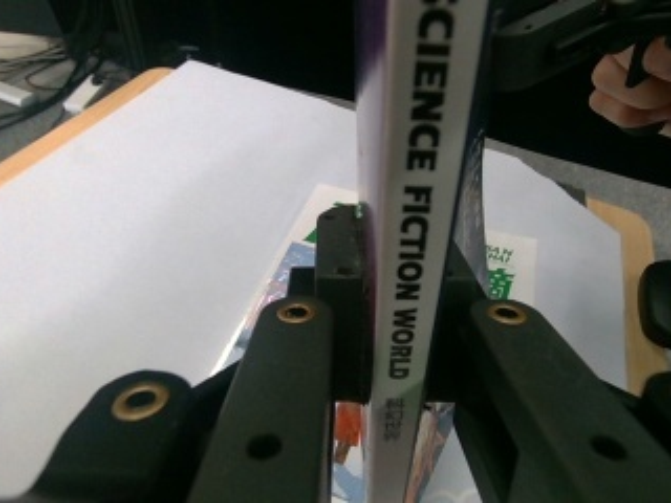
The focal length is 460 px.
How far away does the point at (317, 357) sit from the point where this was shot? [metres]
0.07 metres

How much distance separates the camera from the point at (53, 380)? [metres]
0.28 metres

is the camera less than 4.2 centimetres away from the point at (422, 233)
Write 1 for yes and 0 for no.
0

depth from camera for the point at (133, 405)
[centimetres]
6 centimetres

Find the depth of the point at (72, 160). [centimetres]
41 centimetres

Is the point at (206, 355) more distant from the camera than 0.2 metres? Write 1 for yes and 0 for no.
1

